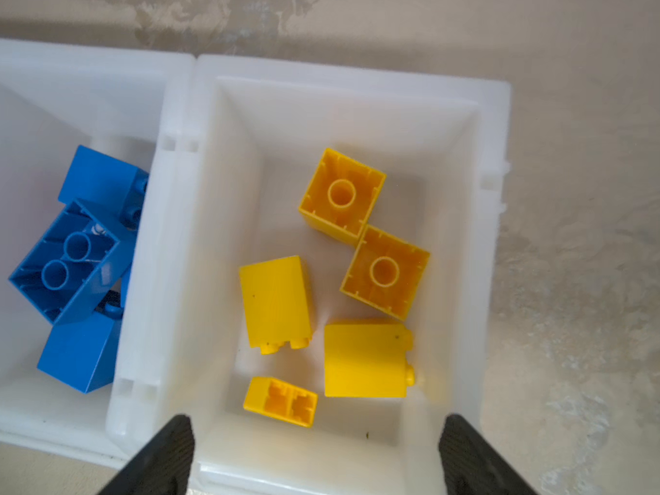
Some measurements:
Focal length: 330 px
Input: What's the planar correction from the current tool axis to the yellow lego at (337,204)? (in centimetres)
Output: The alignment correction needed for the yellow lego at (337,204) in the gripper's own frame is 1 centimetre to the right and 3 centimetres up.
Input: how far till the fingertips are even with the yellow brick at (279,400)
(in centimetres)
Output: The yellow brick at (279,400): 6 centimetres.
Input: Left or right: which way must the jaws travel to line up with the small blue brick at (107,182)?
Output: Left.
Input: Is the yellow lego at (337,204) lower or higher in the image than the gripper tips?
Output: In the image, the yellow lego at (337,204) appears higher than the gripper tips.
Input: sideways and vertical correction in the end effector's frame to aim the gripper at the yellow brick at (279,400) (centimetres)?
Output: The gripper should go 2 centimetres to the left and 6 centimetres down.
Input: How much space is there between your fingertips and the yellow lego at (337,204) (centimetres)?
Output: It's 10 centimetres.
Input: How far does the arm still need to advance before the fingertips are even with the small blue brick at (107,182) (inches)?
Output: 5 inches along the approach axis.
